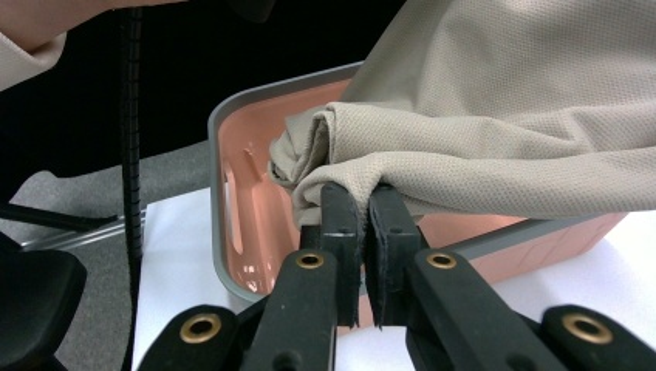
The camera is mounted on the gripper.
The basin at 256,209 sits 11.9 in from the camera.
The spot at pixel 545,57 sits 5.0 in from the camera.
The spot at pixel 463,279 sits 2.5 in from the camera.
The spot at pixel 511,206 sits 3.8 in from the camera.
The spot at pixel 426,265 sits 2.7 in from the camera.
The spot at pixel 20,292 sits 9.3 in from the camera.
